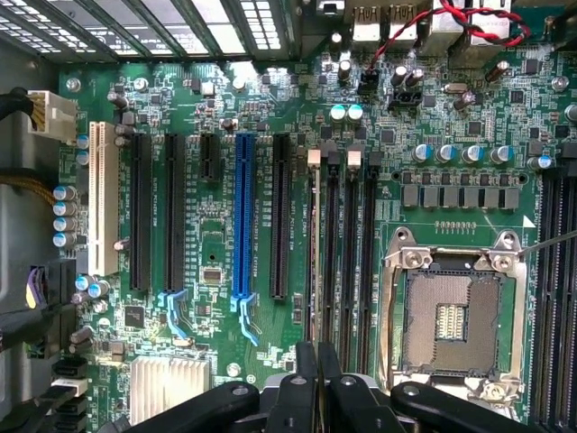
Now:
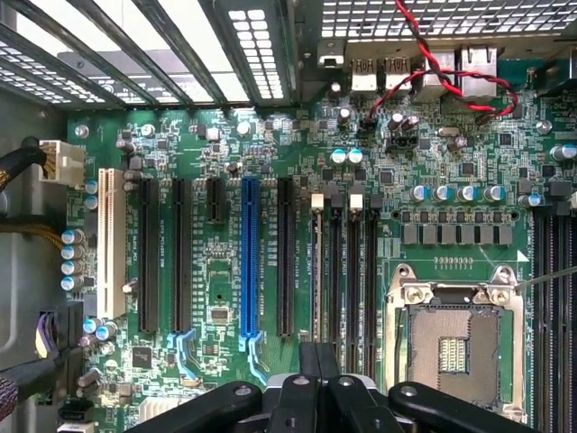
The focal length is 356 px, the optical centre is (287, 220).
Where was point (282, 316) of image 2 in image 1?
[275, 278]
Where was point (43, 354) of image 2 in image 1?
[32, 306]
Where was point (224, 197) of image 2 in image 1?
[219, 154]
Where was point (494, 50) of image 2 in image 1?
out of view
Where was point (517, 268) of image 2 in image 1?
[523, 234]
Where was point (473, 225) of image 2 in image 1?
[478, 187]
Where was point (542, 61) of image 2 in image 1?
[562, 9]
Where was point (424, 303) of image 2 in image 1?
[422, 268]
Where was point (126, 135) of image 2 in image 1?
[119, 89]
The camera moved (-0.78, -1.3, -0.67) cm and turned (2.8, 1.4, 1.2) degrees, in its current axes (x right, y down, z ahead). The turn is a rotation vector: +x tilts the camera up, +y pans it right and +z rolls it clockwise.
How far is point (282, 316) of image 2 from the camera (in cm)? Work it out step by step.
Match in image 1: (275, 278)
Lens distortion: small
Without the rotation = (275, 278) rotated by (-2.8, -1.4, -1.2) degrees = (268, 296)
Disparity in y = 296 − 316 = -20 px
Pixels from centre = 296 − 220 = 76 px
Depth = (focal length × move down − pixels from centre × move ahead) ÷ disparity = (356 × (-1.3) − 76 × (-0.67)) ÷ (-20) = (-462.8 − (-50.92)) ÷ (-20) = -411.88 ÷ (-20) = 20.6 cm
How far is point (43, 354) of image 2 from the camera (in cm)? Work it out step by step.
Match in image 1: (32, 306)
Lens distortion: small
Without the rotation = (32, 306) rotated by (-2.8, -1.4, -1.2) degrees = (17, 332)
Disparity in x = 17 − 43 = -26 px
Pixels from centre = 17 − 287 = -270 px
Depth = (focal length × move right − pixels from centre × move ahead) ÷ disparity = (356 × (-0.78) − (-270) × (-0.67)) ÷ (-26) = (-277.68 − 180.9) ÷ (-26) = -458.58 ÷ (-26) = 17.6 cm
